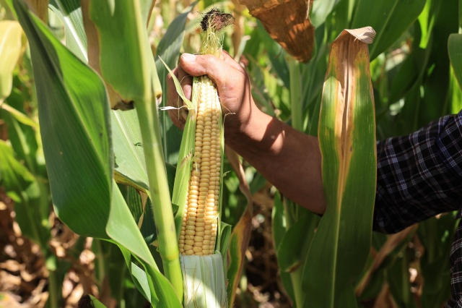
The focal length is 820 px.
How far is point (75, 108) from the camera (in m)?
0.79
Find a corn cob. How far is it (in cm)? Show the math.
Location: (204, 152)
Endpoints: (198, 254), (215, 9)
Apparent span = sqrt((215 - 198)^2 + (254 - 9)^2) = 246 px
Real span: about 27.0 cm
Distance from the camera = focal length * real span / apparent span = 820 * 27.0 / 246 = 90.0 cm
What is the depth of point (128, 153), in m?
0.92
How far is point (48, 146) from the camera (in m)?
0.82
